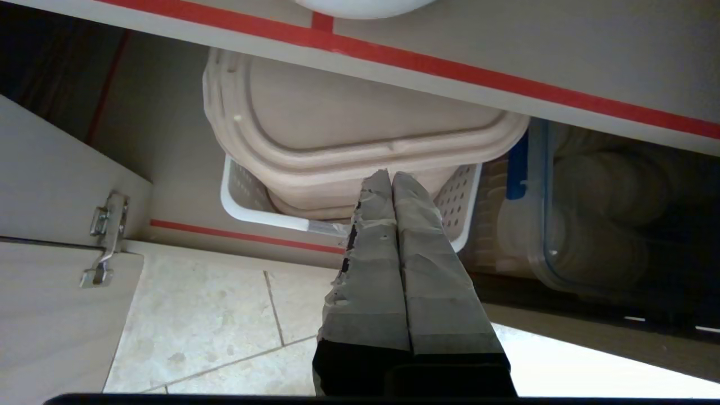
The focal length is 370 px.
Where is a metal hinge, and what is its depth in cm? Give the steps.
Position in the image: (111, 214)
Opposite edges: (96, 287), (114, 192)
Apparent size = √((114 − 96)² + (287 − 192)²) = 97 px
True size ≈ 11.2 cm
Depth = focal length × true size ÷ apparent size = 370 × 11.2 ÷ 97 = 42.7 cm
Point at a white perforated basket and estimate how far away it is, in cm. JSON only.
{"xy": [243, 193], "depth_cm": 36.8}
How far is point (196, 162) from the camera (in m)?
0.550
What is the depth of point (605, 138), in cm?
44.4
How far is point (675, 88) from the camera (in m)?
0.196
